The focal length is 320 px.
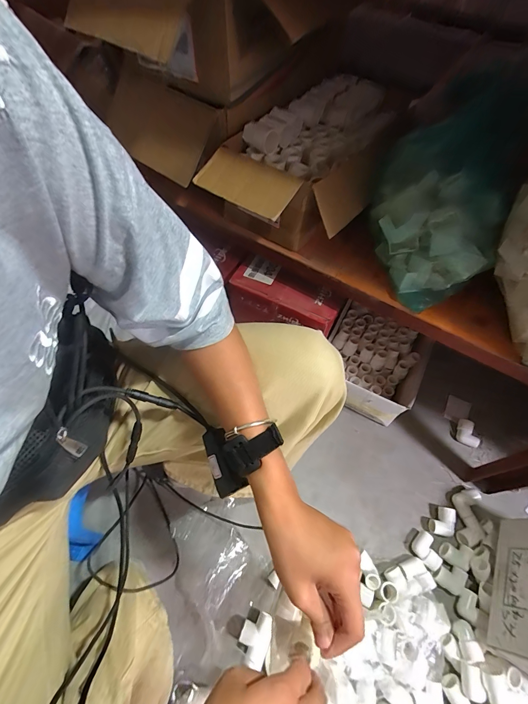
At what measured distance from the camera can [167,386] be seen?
0.38m

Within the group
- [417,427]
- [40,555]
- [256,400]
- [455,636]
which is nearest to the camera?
[256,400]

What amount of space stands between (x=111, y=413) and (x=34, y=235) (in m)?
0.27

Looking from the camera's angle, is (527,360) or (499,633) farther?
(499,633)

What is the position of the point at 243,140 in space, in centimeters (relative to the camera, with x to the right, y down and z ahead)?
(-3.5, -36.3, 54.7)

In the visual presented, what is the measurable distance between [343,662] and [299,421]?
0.49 meters

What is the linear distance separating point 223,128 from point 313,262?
10.59 inches

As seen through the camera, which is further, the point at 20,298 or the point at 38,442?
the point at 38,442

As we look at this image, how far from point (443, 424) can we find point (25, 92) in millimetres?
897

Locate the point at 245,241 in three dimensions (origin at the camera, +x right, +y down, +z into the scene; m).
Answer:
(-0.035, -0.210, 0.608)

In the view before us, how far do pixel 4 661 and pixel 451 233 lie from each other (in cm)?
70.6

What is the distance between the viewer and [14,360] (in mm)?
204

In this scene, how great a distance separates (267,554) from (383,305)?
51.7 centimetres

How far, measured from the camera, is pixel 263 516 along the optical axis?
287 mm

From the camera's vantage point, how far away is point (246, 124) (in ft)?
1.75

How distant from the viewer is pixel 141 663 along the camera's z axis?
437 mm

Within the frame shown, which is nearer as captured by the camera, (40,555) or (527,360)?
(40,555)

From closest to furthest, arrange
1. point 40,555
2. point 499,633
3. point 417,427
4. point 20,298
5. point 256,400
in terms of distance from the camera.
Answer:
1. point 20,298
2. point 256,400
3. point 40,555
4. point 499,633
5. point 417,427

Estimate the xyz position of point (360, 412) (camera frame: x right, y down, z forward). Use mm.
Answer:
(237, 149, 784)

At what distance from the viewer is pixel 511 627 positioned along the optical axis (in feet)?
1.64

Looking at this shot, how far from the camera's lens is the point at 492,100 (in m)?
0.65

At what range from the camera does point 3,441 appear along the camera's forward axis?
0.756 feet

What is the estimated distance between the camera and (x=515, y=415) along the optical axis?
744 millimetres
